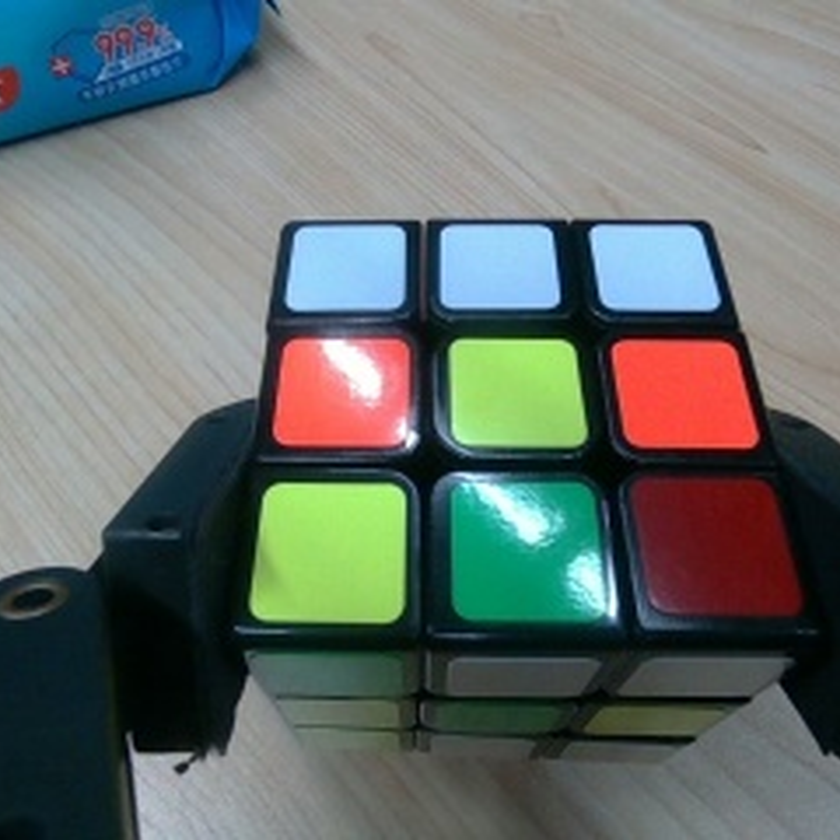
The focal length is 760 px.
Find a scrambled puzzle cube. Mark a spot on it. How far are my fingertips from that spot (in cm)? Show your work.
Where the fingertips would meet: at (478, 478), depth ≈ 11.2 cm
Scrambled puzzle cube: at (519, 596), depth ≈ 7.6 cm
Forward = object depth - fingertip depth = 7.6 - 11.2 = -3.6 cm
Right of the fingertips ≈ 0.1 cm
Down from the fingertips ≈ 0.9 cm
Total distance = √(forward² + right² + down²) = √((-3.6)² + 0.1² + 0.9²) = 3.7 cm
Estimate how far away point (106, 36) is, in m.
0.241
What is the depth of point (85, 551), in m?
0.181
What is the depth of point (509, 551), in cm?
7.9
